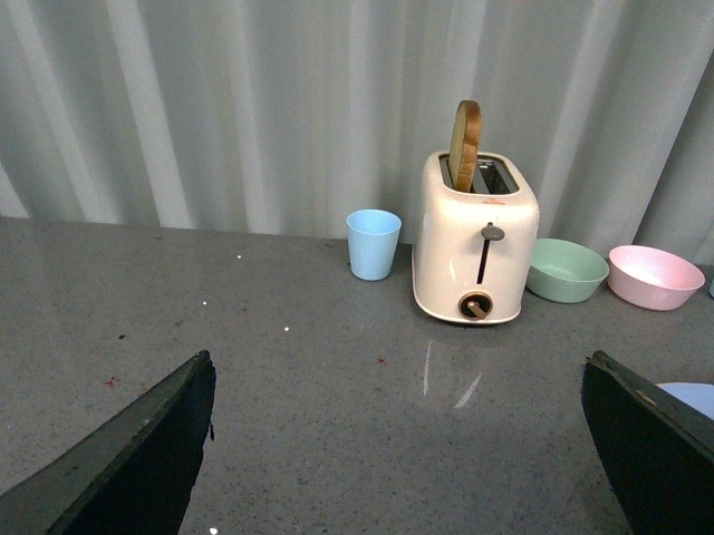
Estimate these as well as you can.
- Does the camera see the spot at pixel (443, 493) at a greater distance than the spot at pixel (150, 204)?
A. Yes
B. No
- B
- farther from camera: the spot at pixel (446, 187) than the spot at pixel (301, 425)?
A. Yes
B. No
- A
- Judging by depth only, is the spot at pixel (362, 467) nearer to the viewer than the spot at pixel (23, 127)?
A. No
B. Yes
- B
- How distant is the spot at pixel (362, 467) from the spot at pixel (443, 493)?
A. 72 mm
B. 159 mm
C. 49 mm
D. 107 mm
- A
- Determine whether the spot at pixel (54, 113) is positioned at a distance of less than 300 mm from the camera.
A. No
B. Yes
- A
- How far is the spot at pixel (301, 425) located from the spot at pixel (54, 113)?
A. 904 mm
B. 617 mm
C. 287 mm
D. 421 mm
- B
